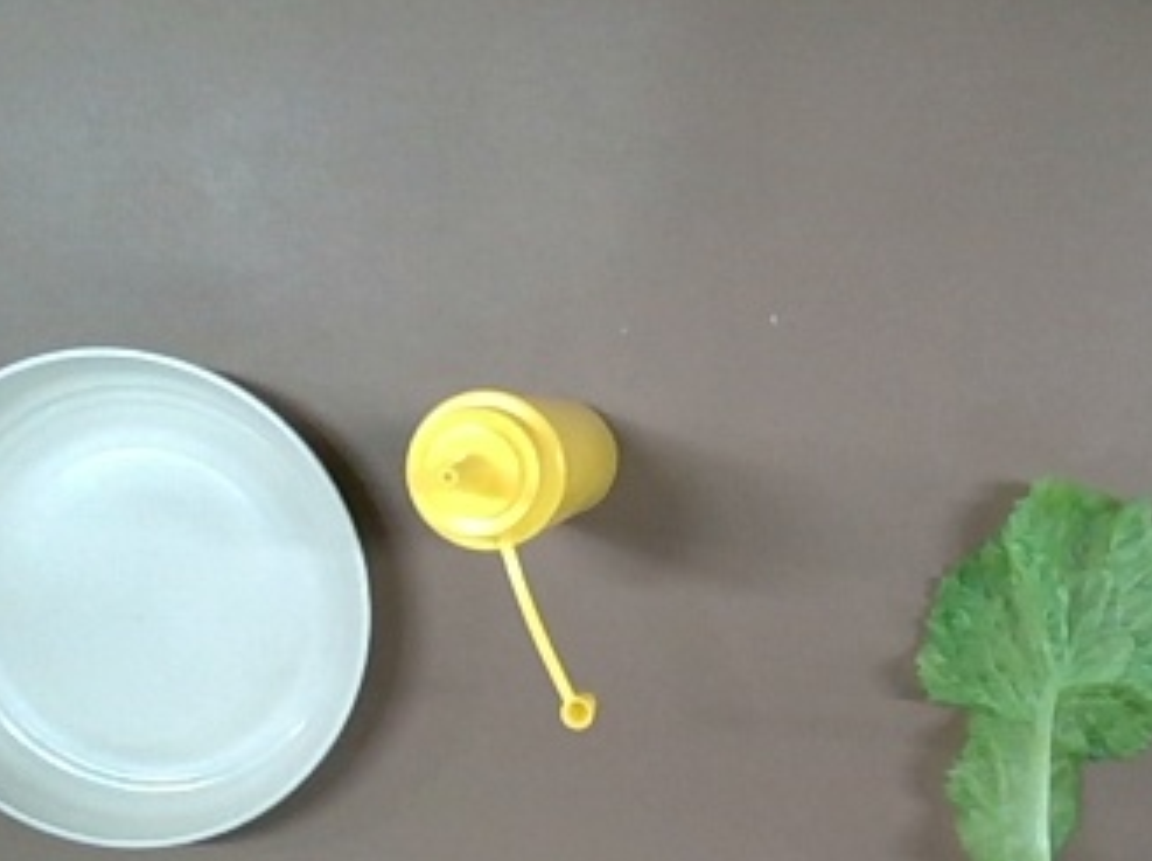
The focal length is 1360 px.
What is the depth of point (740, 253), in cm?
53.2
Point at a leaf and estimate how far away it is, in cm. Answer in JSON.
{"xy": [1080, 631], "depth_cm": 53.1}
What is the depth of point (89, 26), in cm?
52.4
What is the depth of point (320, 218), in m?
0.532
